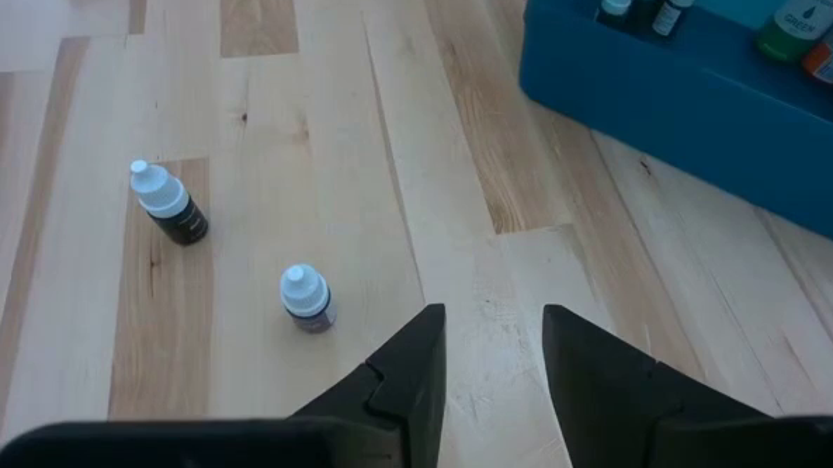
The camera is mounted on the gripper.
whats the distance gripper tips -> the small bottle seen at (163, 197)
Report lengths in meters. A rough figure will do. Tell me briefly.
0.15 m from the fingertips.
